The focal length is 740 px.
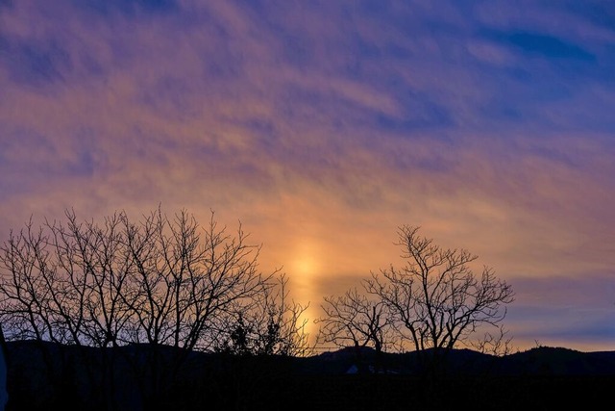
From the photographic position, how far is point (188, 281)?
100 ft

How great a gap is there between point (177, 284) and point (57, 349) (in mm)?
11740

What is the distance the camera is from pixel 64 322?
31.1 meters

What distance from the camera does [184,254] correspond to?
3062 centimetres

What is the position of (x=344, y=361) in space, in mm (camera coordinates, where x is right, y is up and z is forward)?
(2933, -12342, 58562)

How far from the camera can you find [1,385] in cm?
970

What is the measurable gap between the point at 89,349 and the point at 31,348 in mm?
4180

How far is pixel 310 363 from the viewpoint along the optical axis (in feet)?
138

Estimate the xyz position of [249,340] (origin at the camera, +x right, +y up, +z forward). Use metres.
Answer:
(-2.36, -5.47, 30.05)

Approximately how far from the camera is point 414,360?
189ft

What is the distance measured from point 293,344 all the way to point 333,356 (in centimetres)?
2422

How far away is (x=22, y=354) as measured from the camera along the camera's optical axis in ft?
142

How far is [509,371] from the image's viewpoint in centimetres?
5434

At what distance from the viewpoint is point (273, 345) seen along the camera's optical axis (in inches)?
1183

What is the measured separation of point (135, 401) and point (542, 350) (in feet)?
99.0

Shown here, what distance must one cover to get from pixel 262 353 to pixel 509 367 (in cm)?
3078

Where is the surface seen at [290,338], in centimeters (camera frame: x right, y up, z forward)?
(-69, -542, 3022)
